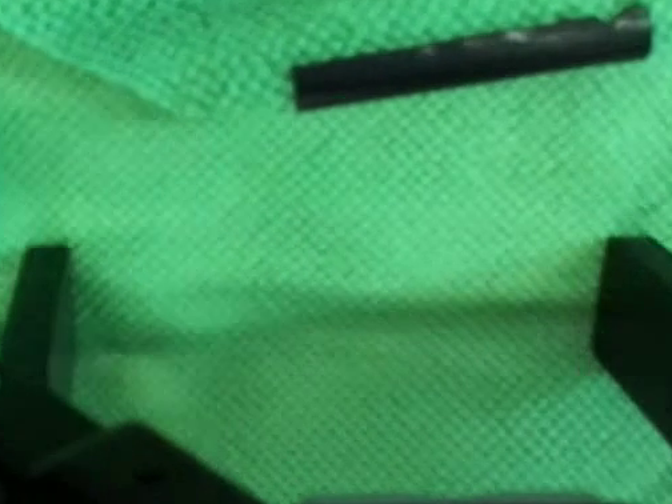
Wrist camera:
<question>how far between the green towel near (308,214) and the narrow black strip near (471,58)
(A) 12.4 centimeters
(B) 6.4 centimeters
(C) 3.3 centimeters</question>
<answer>C</answer>
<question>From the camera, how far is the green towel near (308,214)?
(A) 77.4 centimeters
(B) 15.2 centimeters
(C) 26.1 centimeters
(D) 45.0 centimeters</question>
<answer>B</answer>
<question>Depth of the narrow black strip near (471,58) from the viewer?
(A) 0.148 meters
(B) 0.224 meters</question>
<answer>A</answer>
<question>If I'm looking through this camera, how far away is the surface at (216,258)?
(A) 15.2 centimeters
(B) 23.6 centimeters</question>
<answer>A</answer>
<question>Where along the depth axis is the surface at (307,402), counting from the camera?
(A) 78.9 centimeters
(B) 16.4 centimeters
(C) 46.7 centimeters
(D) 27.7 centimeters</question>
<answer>B</answer>
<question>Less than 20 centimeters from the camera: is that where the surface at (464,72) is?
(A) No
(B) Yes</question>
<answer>B</answer>
